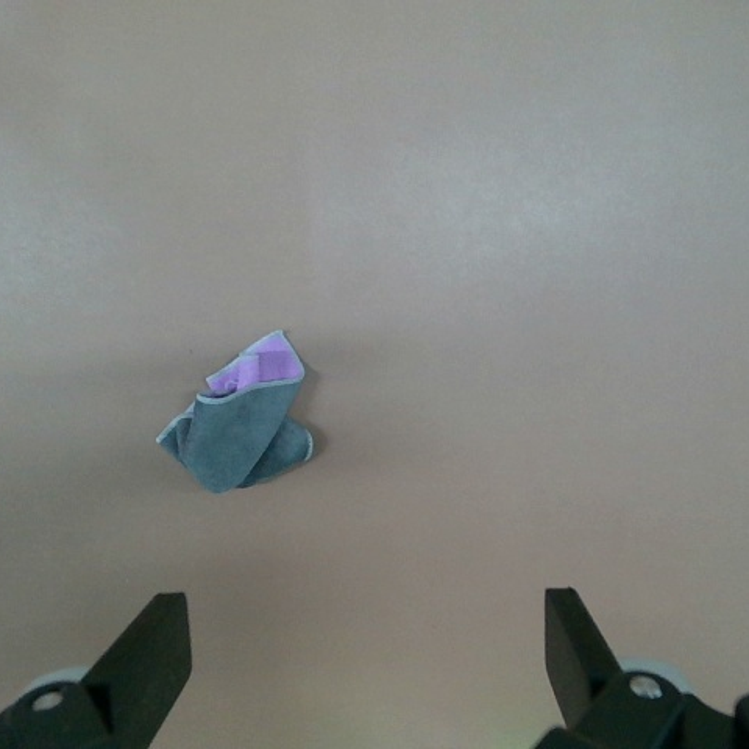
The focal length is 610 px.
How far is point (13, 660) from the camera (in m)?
0.648
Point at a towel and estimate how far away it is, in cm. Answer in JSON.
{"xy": [237, 437], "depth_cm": 56.3}
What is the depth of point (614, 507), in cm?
62.5
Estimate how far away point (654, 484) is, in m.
0.620
